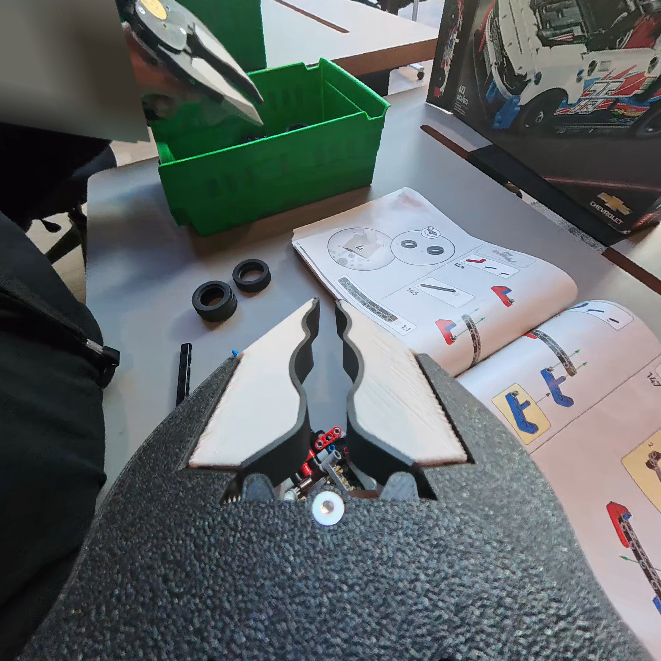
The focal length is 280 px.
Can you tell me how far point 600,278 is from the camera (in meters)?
0.312

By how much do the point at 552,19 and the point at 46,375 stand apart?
2.160 ft

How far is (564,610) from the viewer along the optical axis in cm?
4.0

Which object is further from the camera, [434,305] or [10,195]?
[10,195]

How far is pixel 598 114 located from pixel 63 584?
682 millimetres

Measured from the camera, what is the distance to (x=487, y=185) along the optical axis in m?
0.411

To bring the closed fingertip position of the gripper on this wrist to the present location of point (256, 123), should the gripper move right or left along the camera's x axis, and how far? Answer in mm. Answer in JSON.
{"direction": "left", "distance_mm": 103}

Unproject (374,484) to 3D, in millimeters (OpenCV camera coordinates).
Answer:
(31, 107, 193)

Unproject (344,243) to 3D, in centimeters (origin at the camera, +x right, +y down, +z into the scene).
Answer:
(1.7, -10.6, 34.0)

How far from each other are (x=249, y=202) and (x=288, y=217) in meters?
0.057

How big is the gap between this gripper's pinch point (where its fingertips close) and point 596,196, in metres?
0.429

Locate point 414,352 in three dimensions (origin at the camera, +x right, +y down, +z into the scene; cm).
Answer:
(6.8, 1.8, 22.4)

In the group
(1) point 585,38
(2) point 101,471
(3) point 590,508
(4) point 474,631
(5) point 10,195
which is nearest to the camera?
(4) point 474,631

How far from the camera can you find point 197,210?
34.5cm

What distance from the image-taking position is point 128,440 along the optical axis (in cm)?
24.5

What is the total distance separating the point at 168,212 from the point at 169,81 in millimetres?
157

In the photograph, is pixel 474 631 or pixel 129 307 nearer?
pixel 474 631

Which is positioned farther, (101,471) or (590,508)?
(101,471)

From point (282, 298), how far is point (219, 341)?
83 millimetres

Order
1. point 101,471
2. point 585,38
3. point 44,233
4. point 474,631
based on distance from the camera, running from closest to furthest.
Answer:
point 474,631 < point 101,471 < point 585,38 < point 44,233

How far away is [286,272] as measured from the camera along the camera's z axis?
0.342 m

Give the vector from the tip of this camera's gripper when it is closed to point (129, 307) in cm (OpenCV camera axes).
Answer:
(-23.5, -1.3, 17.2)

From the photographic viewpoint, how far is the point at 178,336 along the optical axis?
30.0 centimetres

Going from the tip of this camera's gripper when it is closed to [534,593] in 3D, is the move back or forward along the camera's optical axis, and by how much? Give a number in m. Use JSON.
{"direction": "back", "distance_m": 0.111}

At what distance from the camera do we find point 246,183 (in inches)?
13.48

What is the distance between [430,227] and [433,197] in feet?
0.258

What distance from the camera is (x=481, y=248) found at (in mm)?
312
